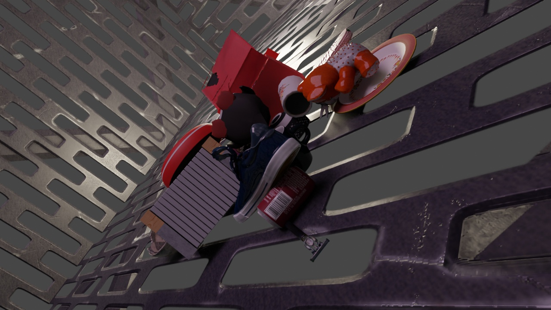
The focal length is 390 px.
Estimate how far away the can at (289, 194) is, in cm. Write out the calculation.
Opposite edges: (305, 172), (267, 221)
Physical size parallel to the image plane: about 11.7 cm
Apparent size = sqrt((305 - 267)^2 + (221 - 172)^2) = 62 px
Distance from the camera = focal length * physical size / apparent size = 390 * 11.7 / 62 = 73.6 cm
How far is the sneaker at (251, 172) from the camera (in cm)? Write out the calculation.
Opposite edges: (295, 139), (235, 219)
Physical size parallel to the image plane: about 20.4 cm
Apparent size = sqrt((295 - 235)^2 + (219 - 139)^2) = 100 px
Distance from the camera = focal length * physical size / apparent size = 390 * 20.4 / 100 = 79.6 cm
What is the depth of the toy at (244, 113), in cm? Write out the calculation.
Opposite edges: (252, 89), (232, 143)
Physical size parallel to the image plane: about 15.0 cm
Apparent size = sqrt((252 - 232)^2 + (143 - 89)^2) = 58 px
Distance from the camera = focal length * physical size / apparent size = 390 * 15.0 / 58 = 100.9 cm
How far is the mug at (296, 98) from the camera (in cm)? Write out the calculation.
Opposite edges: (286, 76), (301, 116)
Physical size parallel to the image plane: about 10.8 cm
Apparent size = sqrt((301 - 286)^2 + (116 - 76)^2) = 43 px
Distance from the camera = focal length * physical size / apparent size = 390 * 10.8 / 43 = 98.0 cm
